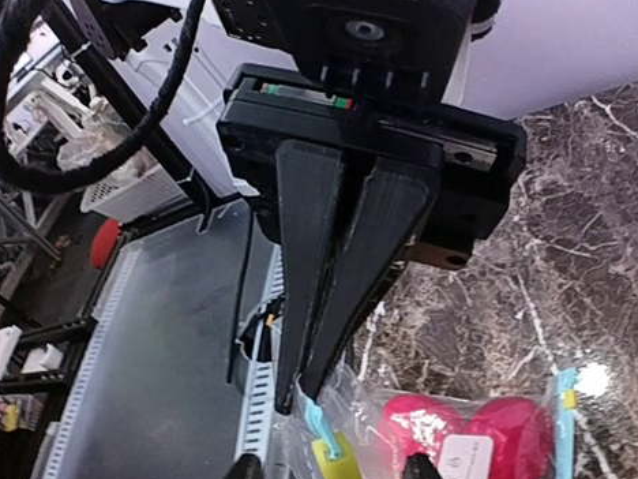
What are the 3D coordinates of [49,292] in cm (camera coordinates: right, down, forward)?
(-187.2, 36.9, 287.3)

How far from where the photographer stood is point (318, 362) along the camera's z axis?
127mm

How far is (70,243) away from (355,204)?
366.3 cm

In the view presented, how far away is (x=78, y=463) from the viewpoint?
55.1cm

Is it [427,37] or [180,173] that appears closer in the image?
[427,37]

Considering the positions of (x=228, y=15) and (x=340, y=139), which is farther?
(x=228, y=15)

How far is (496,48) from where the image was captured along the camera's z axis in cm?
55.4

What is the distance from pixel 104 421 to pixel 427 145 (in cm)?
63.1

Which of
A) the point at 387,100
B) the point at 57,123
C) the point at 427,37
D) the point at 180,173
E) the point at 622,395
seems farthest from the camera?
the point at 57,123

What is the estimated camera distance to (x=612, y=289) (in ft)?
1.209

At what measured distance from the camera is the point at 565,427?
0.278m

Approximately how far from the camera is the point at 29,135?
10.265 feet

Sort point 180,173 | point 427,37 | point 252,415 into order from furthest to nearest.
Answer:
point 180,173, point 252,415, point 427,37

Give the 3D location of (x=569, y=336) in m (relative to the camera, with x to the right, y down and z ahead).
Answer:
(0.220, 0.086, 0.365)

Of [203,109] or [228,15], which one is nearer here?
[228,15]

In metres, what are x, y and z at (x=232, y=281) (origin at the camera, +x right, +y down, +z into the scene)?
(-0.122, 0.059, 0.650)

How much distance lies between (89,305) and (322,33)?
2.888 feet

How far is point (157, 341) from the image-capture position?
0.646 metres

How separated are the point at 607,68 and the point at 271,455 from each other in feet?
2.095

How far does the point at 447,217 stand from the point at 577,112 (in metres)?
0.500

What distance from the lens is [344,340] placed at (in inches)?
5.17

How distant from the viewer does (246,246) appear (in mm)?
691

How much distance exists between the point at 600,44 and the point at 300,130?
586mm
